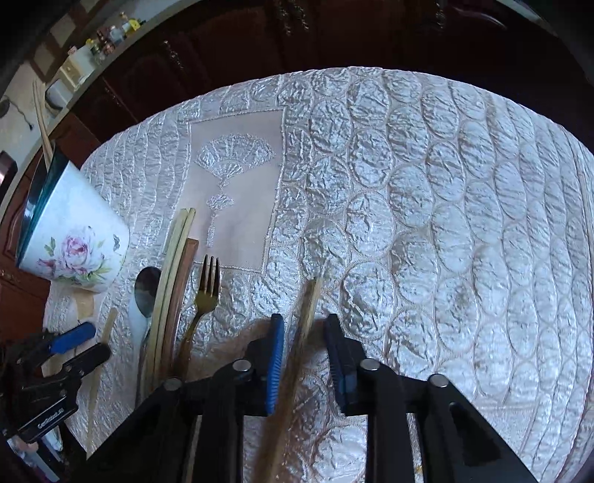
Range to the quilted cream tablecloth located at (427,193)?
Roughly 127 mm
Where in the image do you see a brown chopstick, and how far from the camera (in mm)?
(308,308), 127 mm
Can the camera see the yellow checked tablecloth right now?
No
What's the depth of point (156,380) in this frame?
Roughly 122 mm
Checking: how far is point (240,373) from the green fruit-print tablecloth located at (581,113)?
This photo doesn't show any green fruit-print tablecloth.
